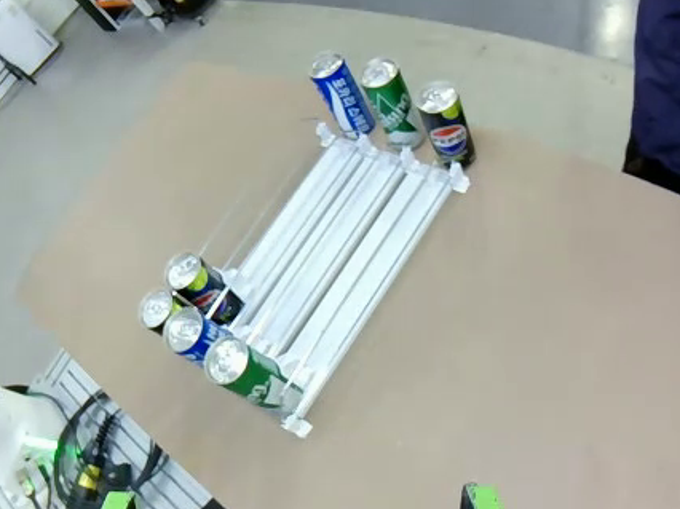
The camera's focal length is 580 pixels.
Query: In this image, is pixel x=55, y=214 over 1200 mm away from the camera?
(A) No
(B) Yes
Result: B
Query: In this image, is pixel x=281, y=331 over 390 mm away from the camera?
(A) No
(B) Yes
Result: B
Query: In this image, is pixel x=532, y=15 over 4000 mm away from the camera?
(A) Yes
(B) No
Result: B
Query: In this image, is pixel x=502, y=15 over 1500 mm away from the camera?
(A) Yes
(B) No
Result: A
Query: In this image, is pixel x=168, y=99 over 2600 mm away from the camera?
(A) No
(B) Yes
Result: A
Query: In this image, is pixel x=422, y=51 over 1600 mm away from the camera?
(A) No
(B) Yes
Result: B
